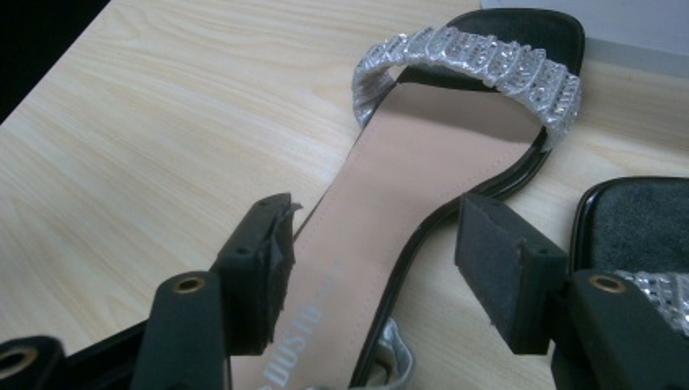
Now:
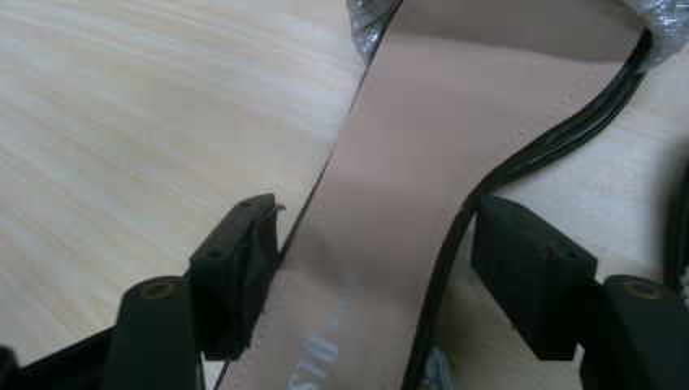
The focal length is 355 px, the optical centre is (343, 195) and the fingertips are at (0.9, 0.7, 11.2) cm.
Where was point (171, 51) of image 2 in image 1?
[212, 107]
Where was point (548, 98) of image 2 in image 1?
[484, 161]
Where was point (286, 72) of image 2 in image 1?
[301, 131]
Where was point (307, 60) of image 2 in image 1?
[319, 125]
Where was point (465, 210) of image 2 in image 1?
[421, 229]
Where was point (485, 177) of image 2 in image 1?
[437, 209]
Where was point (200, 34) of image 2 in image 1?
[239, 98]
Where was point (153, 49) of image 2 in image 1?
[197, 104]
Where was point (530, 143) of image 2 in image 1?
[470, 190]
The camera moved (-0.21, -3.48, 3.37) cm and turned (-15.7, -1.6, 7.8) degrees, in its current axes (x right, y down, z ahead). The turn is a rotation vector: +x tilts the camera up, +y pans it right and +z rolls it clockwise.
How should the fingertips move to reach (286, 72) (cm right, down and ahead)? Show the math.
In image 1: (301, 131)
Lens distortion: small
Without the rotation = (301, 131) rotated by (15.7, 1.6, -7.8) degrees = (292, 30)
Disparity in y = 30 − 72 = -42 px
Pixels from centre = 30 − 195 = -165 px
Depth = (focal length × move down − pixels from centre × move ahead) / disparity = (355 × (-3.48) − (-165) × 3.37) / (-42) = (-1235.4 − (-556.05)) / (-42) = -679.35 / (-42) = 16.2 cm
Right of the camera = (x − centre x) × depth / focal length = (286 − 343) × 16.2 / 355 = -2.6 cm
Down from the camera = (y − centre y) × depth / focal length = (72 − 195) × 16.2 / 355 = -5.6 cm
From the fingertips = (right, down, depth) − fingertips = (-2.6, -5.6, 16.2) − (0.9, 0.7, 11.2) = (-3.5, -6.3, 5.0) cm
Is that point where the fingertips would close? no
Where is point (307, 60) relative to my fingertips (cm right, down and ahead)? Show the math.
In image 1: (319, 125)
Lens distortion: small
Without the rotation = (319, 125) rotated by (15.7, 1.6, -7.8) degrees = (310, 20)
Disparity in y = 20 − 60 = -40 px
Pixels from centre = 20 − 195 = -175 px
Depth = (focal length × move down − pixels from centre × move ahead) / disparity = (355 × (-3.48) − (-175) × 3.37) / (-40) = (-1235.4 − (-589.75)) / (-40) = -645.65 / (-40) = 16.1 cm
Right of the camera = (x − centre x) × depth / focal length = (307 − 343) × 16.1 / 355 = -1.6 cm
Down from the camera = (y − centre y) × depth / focal length = (60 − 195) × 16.1 / 355 = -6.1 cm
From the fingertips = (right, down, depth) − fingertips = (-1.6, -6.1, 16.1) − (0.9, 0.7, 11.2) = (-2.5, -6.8, 4.9) cm
Is that point where the fingertips would close? no
